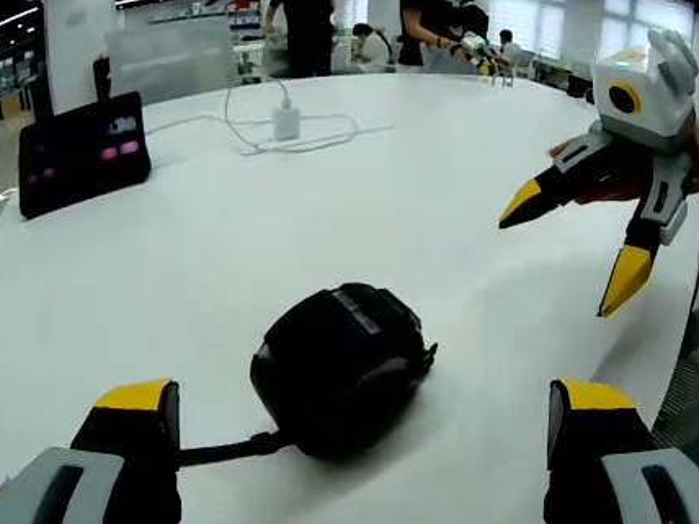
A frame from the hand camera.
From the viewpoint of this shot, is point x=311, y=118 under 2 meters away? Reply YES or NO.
YES.
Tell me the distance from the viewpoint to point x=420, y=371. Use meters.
0.193 meters.
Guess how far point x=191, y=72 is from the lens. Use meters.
0.970 meters.
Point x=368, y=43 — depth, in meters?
2.794 meters.
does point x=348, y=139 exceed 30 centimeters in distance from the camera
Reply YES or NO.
YES.
